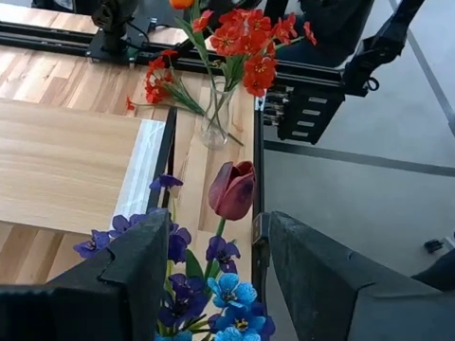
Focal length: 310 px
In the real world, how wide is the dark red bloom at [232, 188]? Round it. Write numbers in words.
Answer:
Three centimetres.
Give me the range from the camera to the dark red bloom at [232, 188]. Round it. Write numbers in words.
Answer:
Twenty-two centimetres.
